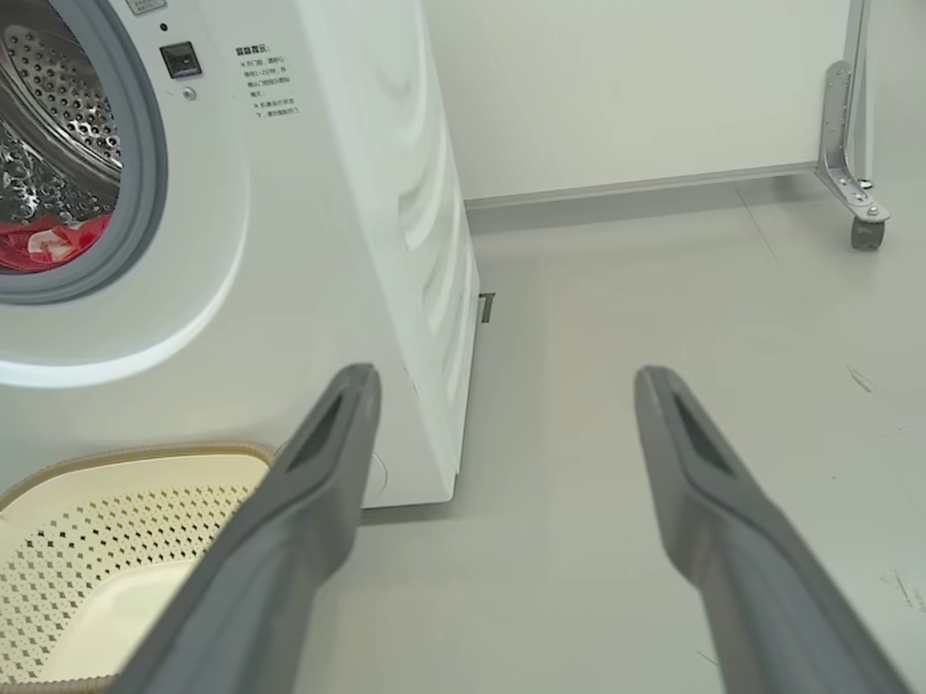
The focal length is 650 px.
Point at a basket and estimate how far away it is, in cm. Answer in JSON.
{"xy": [17, 649], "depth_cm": 56.4}
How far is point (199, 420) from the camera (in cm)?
58.3
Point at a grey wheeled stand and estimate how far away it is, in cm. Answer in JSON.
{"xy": [846, 187], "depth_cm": 96.4}
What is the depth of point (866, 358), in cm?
74.7
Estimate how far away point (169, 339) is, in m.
0.545
